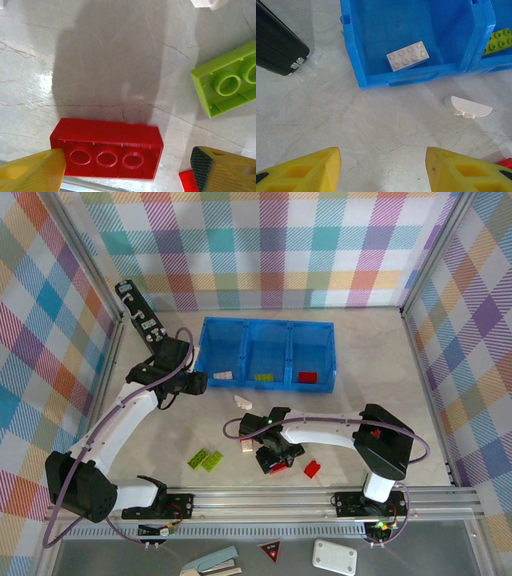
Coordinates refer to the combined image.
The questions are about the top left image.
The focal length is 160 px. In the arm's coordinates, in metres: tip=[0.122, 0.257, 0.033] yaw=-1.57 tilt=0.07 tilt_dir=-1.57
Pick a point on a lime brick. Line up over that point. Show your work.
Lime brick: pixel (230, 80)
Spot straight below the gripper: (128, 154)
Offset right in the picture ≈ 0.060 m
Offset up in the picture ≈ 0.040 m
Picture right, in the arm's axes = (cos(yaw), sin(yaw)) = (cos(-1.57), sin(-1.57)) = (0.001, -1.000)
Picture up, in the arm's axes = (-sin(yaw), cos(yaw)) = (1.000, 0.001)
Move = offset right · picture right + offset up · picture up = 0.060 · (0.001, -1.000) + 0.040 · (1.000, 0.001) = (0.040, -0.060) m
Target = tip + move = (0.122, 0.257) + (0.040, -0.060) = (0.162, 0.197) m
Distance to move = √(0.040² + (-0.060)²) = 0.072 m
Lined up before the move (within 0.02 m)? 0.072 ≥ 0.02, so no
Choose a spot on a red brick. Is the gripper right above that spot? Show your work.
Red brick: pixel (107, 149)
Spot straight below the gripper: (128, 154)
Offset right in the picture ≈ -0.012 m
Offset up in the picture ≈ 0.004 m
Picture right, in the arm's axes = (cos(yaw), sin(yaw)) = (cos(-1.57), sin(-1.57)) = (0.001, -1.000)
Picture up, in the arm's axes = (-sin(yaw), cos(yaw)) = (1.000, 0.001)
Move = offset right · picture right + offset up · picture up = -0.012 · (0.001, -1.000) + 0.004 · (1.000, 0.001) = (0.004, 0.012) m
Target = tip + move = (0.122, 0.257) + (0.004, 0.012) = (0.126, 0.269) m
Distance to move = √(0.004² + 0.012²) = 0.013 m
Lined up (within 0.02 m)? 0.013 < 0.02, so yes
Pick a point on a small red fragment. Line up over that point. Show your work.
Small red fragment: pixel (187, 180)
Spot straight below the gripper: (128, 154)
Offset right in the picture ≈ 0.053 m
Offset up in the picture ≈ -0.055 m
Picture right, in the arm's axes = (cos(yaw), sin(yaw)) = (cos(-1.57), sin(-1.57)) = (0.001, -1.000)
Picture up, in the arm's axes = (-sin(yaw), cos(yaw)) = (1.000, 0.001)
Move = offset right · picture right + offset up · picture up = 0.053 · (0.001, -1.000) + (-0.055) · (1.000, 0.001) = (-0.055, -0.053) m
Target = tip + move = (0.122, 0.257) + (-0.055, -0.053) = (0.067, 0.204) m
Distance to move = √((-0.055)² + (-0.053)²) = 0.076 m
Lined up before the move (within 0.02 m)? 0.076 ≥ 0.02, so no
